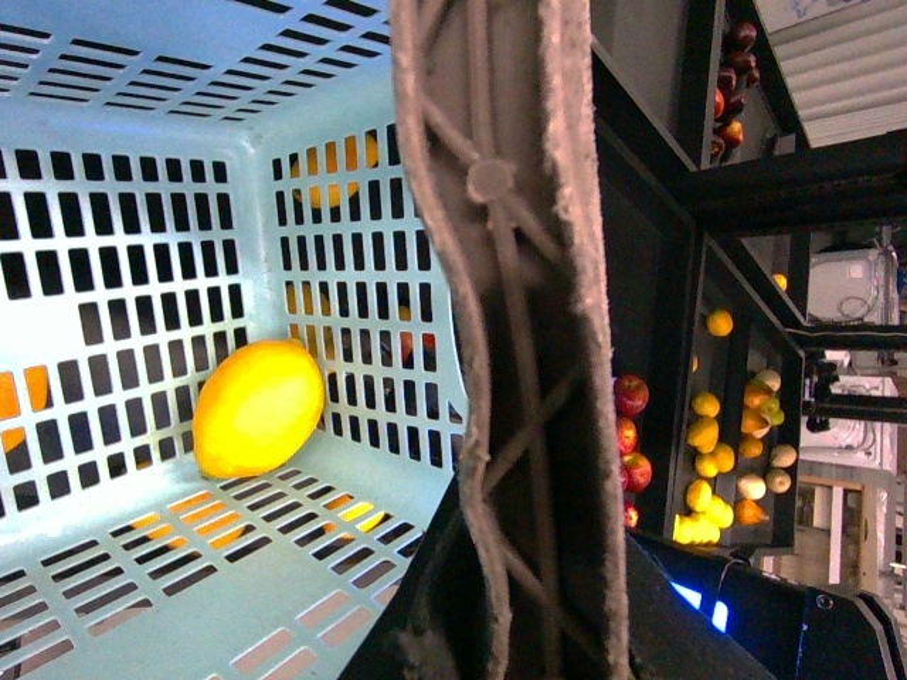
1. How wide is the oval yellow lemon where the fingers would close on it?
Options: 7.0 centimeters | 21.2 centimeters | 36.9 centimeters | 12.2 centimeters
7.0 centimeters
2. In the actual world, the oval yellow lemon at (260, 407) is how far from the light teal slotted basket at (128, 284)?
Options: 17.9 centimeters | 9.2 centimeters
9.2 centimeters
